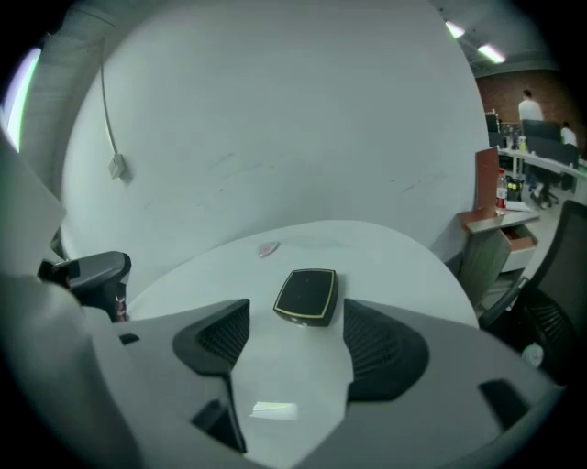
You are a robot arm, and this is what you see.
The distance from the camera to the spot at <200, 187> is 42.2 cm.
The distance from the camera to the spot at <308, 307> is 13.0 cm.
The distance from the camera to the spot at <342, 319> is 12.2 cm.
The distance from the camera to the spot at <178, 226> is 48.0 cm.
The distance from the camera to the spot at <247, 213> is 46.9 cm.
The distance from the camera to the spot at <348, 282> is 15.8 cm.
